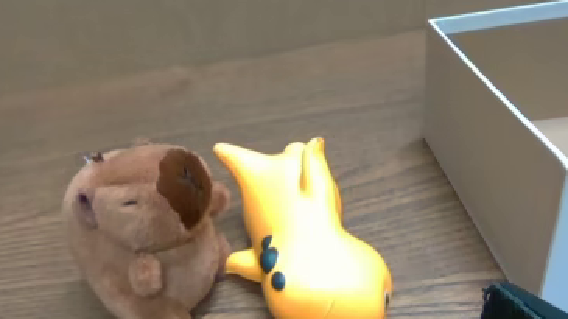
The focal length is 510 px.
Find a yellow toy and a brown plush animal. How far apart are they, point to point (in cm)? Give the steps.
Yellow toy: at (319, 269), depth ≈ 23.9 cm
Brown plush animal: at (143, 203), depth ≈ 24.7 cm
Offset in the image plane ≈ 9.0 cm
Depth offset = 24.7 - 23.9 = 0.8 cm
Straight-line distance = sqrt(offset in the image plane^2 + depth offset^2) = sqrt(9.0^2 + 0.8^2) = 9.0 cm
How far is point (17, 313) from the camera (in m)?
0.320
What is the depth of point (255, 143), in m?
0.446
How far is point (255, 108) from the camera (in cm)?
50.2
